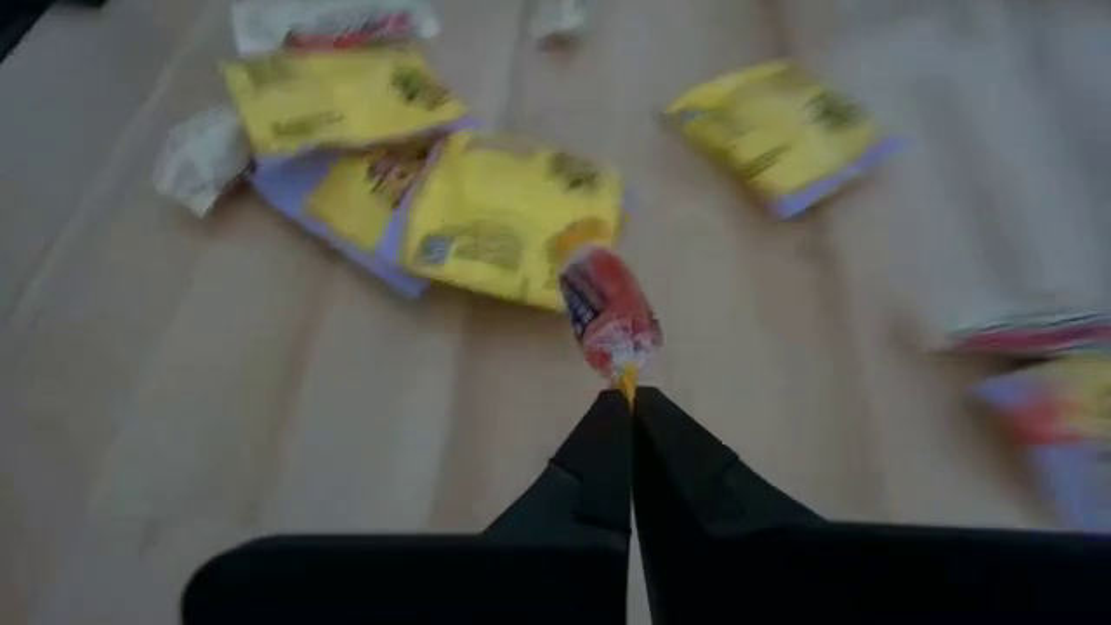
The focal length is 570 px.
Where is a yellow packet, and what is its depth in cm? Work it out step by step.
Position in the image: (514, 200)
Edge pixels: (417, 191), (607, 246)
Size in the image = √((607 - 417)² + (246 - 191)²) = 198 px
Physical size ≈ 6.6 cm
Distance = focal length × physical size / size in the image = 570 × 6.6 / 198 = 19.0 cm
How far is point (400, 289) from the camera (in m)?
0.184
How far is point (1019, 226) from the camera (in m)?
0.243
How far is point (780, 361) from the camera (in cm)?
19.6
